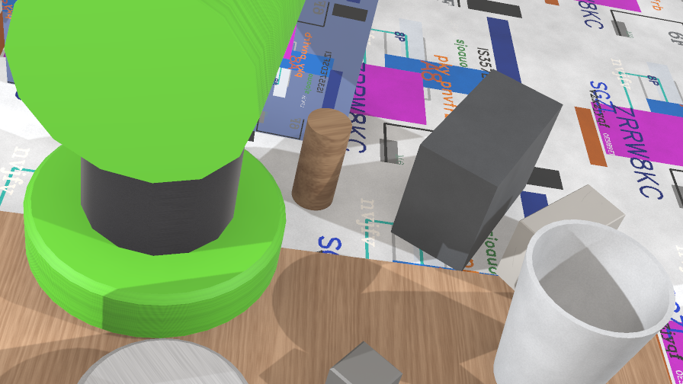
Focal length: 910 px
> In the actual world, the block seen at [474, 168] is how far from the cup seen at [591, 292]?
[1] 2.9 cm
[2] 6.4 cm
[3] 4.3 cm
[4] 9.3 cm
4
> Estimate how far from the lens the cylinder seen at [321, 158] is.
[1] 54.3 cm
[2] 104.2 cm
1
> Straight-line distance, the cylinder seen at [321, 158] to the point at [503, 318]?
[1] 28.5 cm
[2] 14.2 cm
2
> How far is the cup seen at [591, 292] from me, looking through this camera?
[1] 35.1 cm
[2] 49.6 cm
2
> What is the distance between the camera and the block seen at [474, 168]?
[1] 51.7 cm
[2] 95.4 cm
1
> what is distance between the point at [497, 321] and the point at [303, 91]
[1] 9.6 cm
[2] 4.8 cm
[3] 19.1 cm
3
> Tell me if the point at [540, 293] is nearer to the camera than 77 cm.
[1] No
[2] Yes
2
